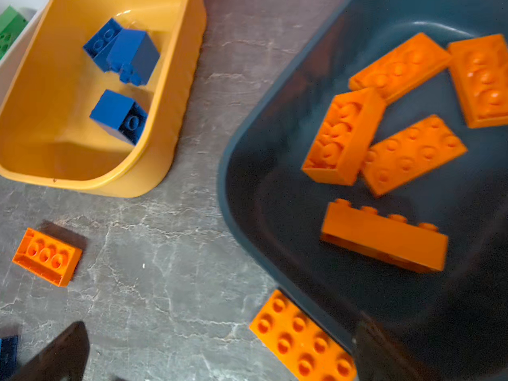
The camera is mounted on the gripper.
In the camera image, which side of the teal tub at pixel x=233, y=217 is the gripper on: left or right?
left
Out of reach or not: with a 18 centimeters straight-line reach from the fingertips, is the oblong orange brick at pixel x=303, y=350 out of reach? True or false?
False.
In the image, to move the teal tub at pixel x=233, y=217 to the oblong orange brick at pixel x=303, y=350, is the direction down or up?
down
